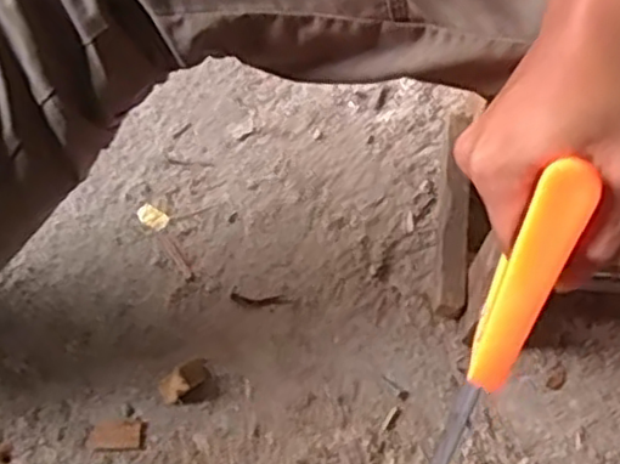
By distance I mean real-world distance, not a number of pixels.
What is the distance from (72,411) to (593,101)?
463 mm

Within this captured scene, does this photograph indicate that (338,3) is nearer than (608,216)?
No

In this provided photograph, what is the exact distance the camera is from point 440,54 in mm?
411

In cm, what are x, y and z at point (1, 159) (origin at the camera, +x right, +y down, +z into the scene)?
(-17.6, -4.1, 46.9)

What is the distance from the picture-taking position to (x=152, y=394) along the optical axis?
623mm

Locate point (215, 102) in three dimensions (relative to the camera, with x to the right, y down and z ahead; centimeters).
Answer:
(-8.3, -11.5, 71.8)

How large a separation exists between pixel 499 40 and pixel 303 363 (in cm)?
32.5

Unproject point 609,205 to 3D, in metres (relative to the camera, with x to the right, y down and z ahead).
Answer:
(0.114, -0.010, 0.302)

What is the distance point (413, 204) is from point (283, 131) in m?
0.131

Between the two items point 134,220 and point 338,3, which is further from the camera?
point 134,220

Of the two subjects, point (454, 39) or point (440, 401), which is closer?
point (454, 39)

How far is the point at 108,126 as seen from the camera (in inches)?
19.44

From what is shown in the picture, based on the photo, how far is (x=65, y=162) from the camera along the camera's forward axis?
0.488 meters

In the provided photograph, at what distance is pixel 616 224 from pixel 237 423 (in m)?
0.383

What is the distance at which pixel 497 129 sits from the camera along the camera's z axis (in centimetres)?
31.9

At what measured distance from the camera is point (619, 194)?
0.301 meters

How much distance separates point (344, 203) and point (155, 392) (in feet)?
0.711

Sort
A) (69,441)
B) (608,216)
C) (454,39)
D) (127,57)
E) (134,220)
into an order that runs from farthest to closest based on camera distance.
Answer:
1. (134,220)
2. (69,441)
3. (127,57)
4. (454,39)
5. (608,216)

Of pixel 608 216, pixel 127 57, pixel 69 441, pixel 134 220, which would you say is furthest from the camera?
pixel 134 220

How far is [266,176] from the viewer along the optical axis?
692 mm

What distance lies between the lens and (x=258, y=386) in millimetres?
624

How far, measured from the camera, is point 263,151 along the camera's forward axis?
70.2 cm

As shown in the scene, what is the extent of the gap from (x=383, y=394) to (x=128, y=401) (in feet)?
0.637
